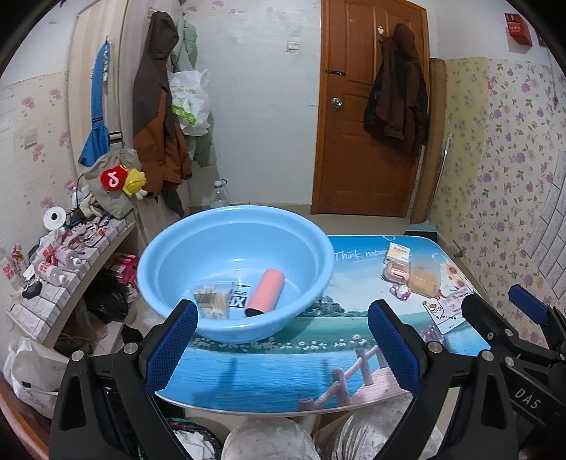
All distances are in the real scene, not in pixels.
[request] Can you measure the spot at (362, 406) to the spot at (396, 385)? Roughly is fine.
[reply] 5 cm.
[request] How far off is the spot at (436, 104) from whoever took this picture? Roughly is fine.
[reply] 107 cm.
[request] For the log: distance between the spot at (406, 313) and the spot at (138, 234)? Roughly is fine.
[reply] 114 cm.
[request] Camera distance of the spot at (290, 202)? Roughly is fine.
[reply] 172 cm.
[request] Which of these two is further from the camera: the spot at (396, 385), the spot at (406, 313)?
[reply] The spot at (406, 313).
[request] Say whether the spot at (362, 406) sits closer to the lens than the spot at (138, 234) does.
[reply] Yes.
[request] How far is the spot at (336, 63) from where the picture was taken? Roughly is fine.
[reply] 109 cm.
